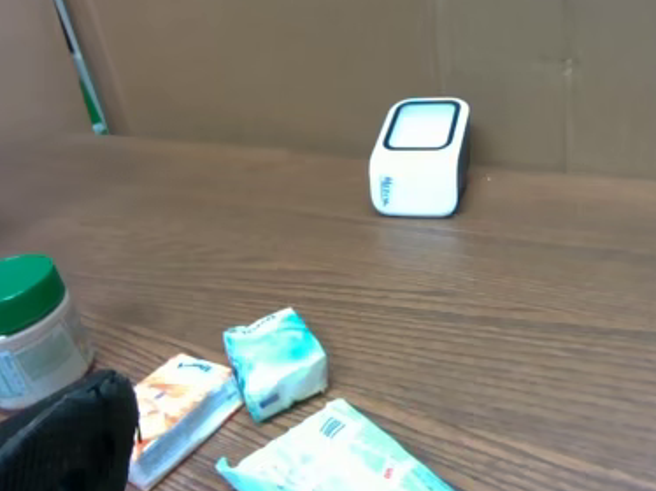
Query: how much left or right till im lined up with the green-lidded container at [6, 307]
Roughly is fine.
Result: 10 inches to the left
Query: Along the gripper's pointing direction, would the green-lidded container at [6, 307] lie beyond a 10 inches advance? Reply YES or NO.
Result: NO
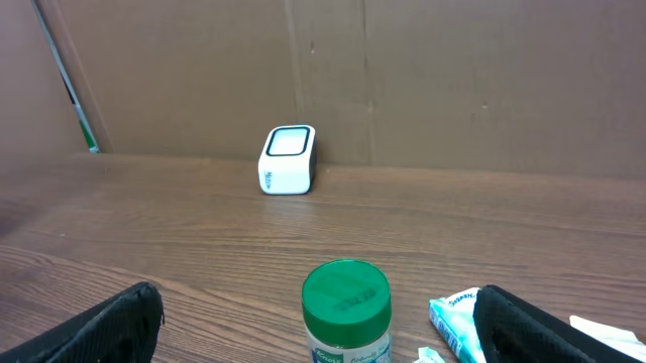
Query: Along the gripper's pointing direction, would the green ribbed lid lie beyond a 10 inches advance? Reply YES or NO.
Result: NO
